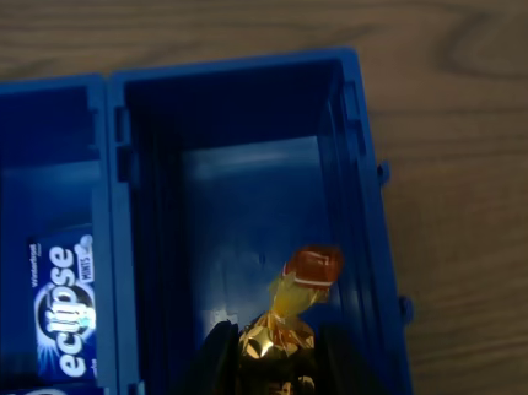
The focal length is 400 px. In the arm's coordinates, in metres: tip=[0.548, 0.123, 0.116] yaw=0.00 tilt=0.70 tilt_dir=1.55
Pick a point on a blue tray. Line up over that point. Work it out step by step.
Blue tray: at (368, 223)
Going straight down, the gripper lands at: (287, 324)
Offset right in the image ≈ 0.029 m
Offset up in the image ≈ 0.032 m
Image right, in the arm's axes = (cos(yaw), sin(yaw)) = (cos(0.00), sin(0.00)) = (1.000, 0.000)
Image up, in the arm's axes = (-sin(yaw), cos(yaw)) = (0.000, 1.000)
Move = offset right × image right + offset up × image up = 0.029 × (1.000, 0.000) + 0.032 × (0.000, 1.000) = (0.029, 0.032) m
Target = tip + move = (0.548, 0.123) + (0.029, 0.032) = (0.577, 0.155) m
Distance to move = √(0.029² + 0.032²) = 0.043 m
Lined up to begin with (within 0.02 m)? 0.043 ≥ 0.02, so no
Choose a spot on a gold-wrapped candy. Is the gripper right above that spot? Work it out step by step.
Gold-wrapped candy: at (286, 326)
Going straight down, the gripper lands at: (287, 324)
Offset right in the image ≈ -0.001 m
Offset up in the image ≈ 0.000 m
Image right, in the arm's axes = (cos(yaw), sin(yaw)) = (cos(0.00), sin(0.00)) = (1.000, 0.000)
Image up, in the arm's axes = (-sin(yaw), cos(yaw)) = (0.000, 1.000)
Move = offset right × image right + offset up × image up = -0.001 × (1.000, 0.000) + 0.000 × (0.000, 1.000) = (-0.001, 0.000) m
Target = tip + move = (0.548, 0.123) + (-0.001, 0.000) = (0.547, 0.123) m
Distance to move = √((-0.001)² + 0.000²) = 0.001 m
Lined up (within 0.02 m)? 0.001 < 0.02, so yes
